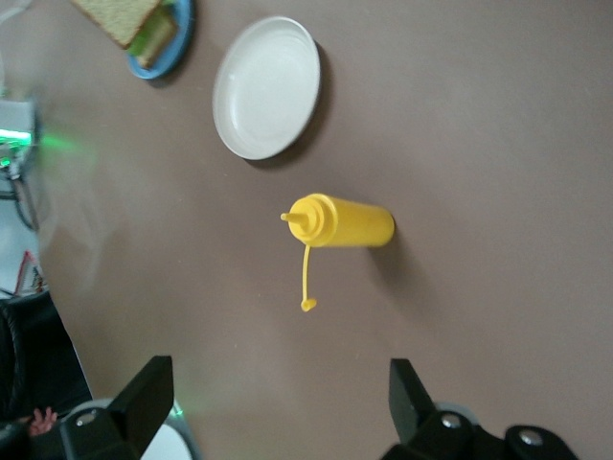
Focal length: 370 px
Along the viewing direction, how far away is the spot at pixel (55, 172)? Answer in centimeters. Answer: 101.6 cm
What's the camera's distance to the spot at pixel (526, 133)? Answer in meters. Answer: 0.350 m
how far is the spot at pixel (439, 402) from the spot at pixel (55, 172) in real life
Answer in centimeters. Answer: 110.5 cm
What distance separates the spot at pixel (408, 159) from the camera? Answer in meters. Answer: 0.419 m
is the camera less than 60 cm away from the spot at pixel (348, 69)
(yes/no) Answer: Yes
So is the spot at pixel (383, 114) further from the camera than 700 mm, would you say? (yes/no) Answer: No
